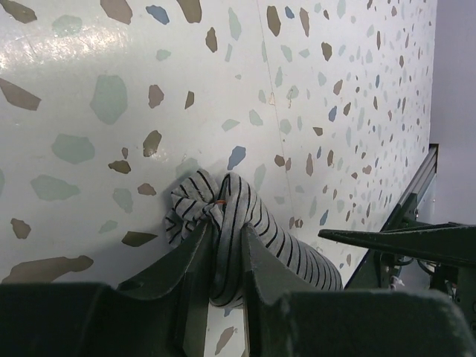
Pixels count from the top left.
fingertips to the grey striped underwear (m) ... 0.01
